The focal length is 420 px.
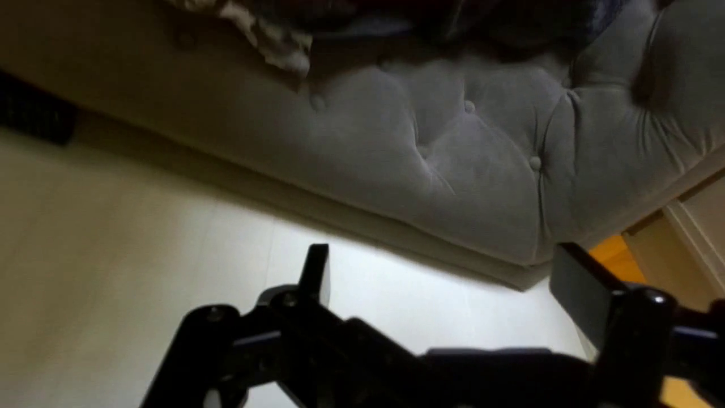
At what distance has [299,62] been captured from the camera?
48.3cm

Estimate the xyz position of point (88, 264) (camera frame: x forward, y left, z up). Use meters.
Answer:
(0.429, 0.286, -0.060)

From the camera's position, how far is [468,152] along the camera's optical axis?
1.962ft

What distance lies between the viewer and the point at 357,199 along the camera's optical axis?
55.0cm

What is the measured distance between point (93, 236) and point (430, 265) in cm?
47.6

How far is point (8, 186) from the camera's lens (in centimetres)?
43.4

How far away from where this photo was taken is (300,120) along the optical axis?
0.501m

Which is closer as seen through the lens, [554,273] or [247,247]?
[554,273]

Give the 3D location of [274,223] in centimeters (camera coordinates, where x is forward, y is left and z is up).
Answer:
(58.2, 12.6, -2.3)

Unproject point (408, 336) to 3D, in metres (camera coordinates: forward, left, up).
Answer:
(0.580, -0.061, -0.181)

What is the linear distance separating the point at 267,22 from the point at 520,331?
0.610 m

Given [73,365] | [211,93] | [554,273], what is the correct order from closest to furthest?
1. [554,273]
2. [73,365]
3. [211,93]

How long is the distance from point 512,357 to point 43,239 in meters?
0.486

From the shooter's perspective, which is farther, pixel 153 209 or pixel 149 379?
pixel 153 209

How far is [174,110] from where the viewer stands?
0.451 meters

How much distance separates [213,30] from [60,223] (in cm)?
26.2

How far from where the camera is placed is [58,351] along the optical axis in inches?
14.74

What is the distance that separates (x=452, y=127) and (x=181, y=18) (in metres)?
0.377

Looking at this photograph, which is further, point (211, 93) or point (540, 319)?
point (540, 319)

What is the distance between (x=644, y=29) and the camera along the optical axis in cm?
54.2

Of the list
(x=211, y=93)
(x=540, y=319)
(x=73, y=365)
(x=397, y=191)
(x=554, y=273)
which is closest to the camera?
(x=554, y=273)

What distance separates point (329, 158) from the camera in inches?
20.36

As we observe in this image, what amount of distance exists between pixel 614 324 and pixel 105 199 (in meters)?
0.524
